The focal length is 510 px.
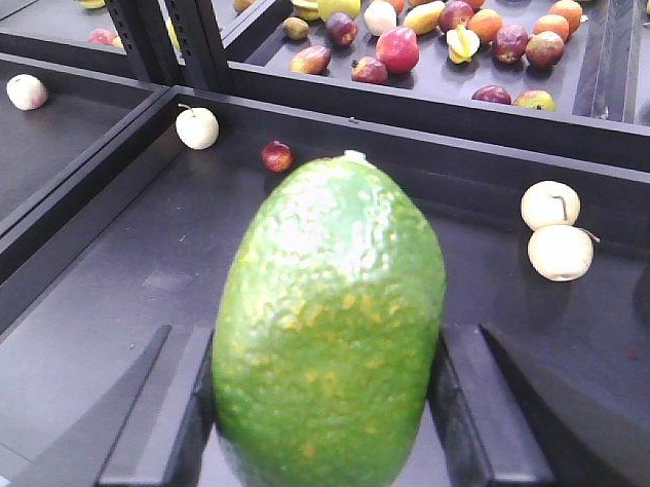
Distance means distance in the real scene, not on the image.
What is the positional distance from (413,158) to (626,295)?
40.6cm

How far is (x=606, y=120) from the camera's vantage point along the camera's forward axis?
878 mm

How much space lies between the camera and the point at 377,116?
1.043 meters

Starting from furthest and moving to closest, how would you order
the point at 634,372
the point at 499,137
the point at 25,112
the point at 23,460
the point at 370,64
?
1. the point at 25,112
2. the point at 370,64
3. the point at 499,137
4. the point at 634,372
5. the point at 23,460

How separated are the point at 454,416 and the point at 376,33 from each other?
1.288 m

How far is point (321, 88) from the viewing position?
105.3 cm

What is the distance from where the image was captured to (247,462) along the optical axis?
11.8 cm

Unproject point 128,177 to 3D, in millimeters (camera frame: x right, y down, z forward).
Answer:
(-371, -126, 964)

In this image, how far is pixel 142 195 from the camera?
974 mm

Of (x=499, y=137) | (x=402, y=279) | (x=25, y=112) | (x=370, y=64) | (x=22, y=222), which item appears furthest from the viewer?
(x=25, y=112)

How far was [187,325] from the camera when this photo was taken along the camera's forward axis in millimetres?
767

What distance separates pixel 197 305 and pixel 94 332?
0.506 feet

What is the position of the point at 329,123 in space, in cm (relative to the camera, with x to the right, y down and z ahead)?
(0.7, -22.8, 96.5)

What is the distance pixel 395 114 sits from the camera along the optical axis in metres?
1.020

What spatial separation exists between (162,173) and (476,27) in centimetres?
78.0

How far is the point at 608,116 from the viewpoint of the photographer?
3.148 ft

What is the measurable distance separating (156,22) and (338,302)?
1.116 m

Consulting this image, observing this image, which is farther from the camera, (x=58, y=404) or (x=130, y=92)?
(x=130, y=92)

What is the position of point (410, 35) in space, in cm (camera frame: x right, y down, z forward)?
(18.5, -45.4, 110.4)

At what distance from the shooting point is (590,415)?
8.3 centimetres

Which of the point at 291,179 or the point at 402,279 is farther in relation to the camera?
the point at 291,179

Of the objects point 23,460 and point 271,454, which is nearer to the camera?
point 271,454

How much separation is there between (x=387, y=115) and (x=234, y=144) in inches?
12.65
